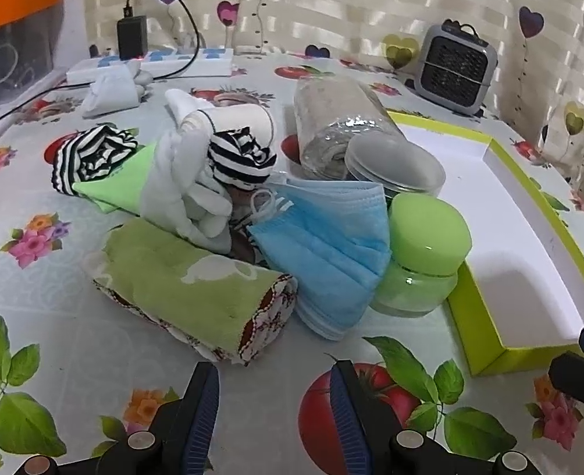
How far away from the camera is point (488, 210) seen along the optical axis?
31.3 cm

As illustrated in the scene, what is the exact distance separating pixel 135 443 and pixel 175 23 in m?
0.642

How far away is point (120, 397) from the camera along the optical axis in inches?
5.93

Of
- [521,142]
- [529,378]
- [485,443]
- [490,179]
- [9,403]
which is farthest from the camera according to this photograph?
[521,142]

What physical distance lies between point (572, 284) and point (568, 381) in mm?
185

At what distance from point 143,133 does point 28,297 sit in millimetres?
209

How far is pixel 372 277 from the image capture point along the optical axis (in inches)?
7.03

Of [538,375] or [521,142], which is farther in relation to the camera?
[521,142]

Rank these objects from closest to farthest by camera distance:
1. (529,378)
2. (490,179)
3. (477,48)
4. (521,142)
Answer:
(529,378)
(490,179)
(477,48)
(521,142)

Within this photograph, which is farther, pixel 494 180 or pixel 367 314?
pixel 494 180

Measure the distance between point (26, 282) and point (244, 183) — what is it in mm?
160

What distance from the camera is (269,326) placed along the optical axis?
0.168m

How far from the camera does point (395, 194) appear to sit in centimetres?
21.0

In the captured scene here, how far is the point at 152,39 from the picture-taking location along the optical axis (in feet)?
1.749

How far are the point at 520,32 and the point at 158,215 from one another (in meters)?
0.737

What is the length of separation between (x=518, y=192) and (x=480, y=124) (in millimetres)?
230

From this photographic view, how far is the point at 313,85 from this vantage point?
317 millimetres

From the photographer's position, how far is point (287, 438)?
5.87 inches

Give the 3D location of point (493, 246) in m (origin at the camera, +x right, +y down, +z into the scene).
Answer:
(0.173, 0.003, 0.274)

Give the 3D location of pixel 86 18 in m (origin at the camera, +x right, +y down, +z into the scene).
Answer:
(-0.356, -0.411, 0.481)

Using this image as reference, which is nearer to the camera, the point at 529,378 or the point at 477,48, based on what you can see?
the point at 529,378

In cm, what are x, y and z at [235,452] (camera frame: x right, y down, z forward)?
(-2.5, 9.7, 14.1)

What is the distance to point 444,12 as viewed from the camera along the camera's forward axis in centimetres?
52.7
